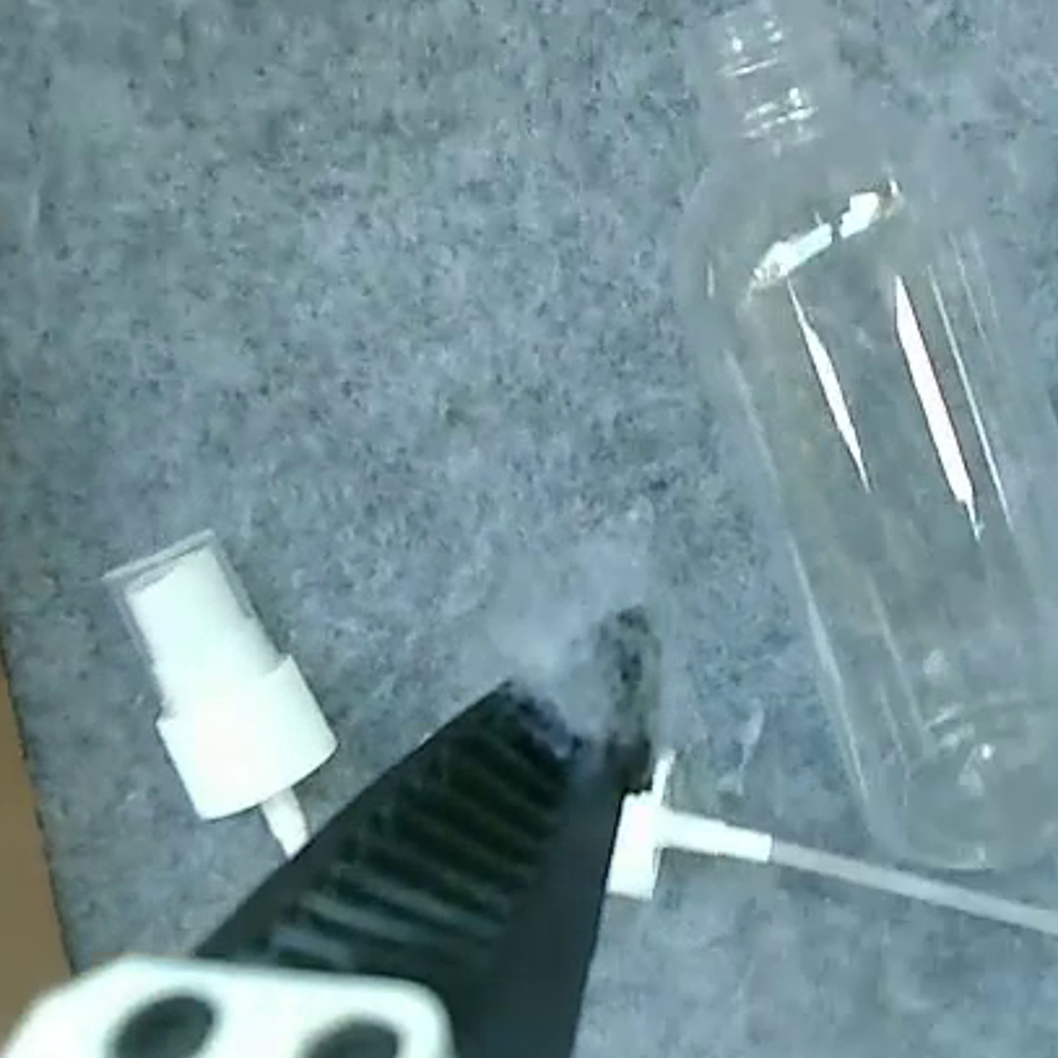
[request] How wide do my fingers need to spread to hold the uncapped bottle seen at 890,474? (in cm) Tell me briefly.
[reply] 4.4 cm or so.
[request] Please estimate the real-world length of the uncapped bottle seen at 890,474, taking its longest visible dimension. (in cm) Tell me briefly.
[reply] Somewhere around 14.1 cm.
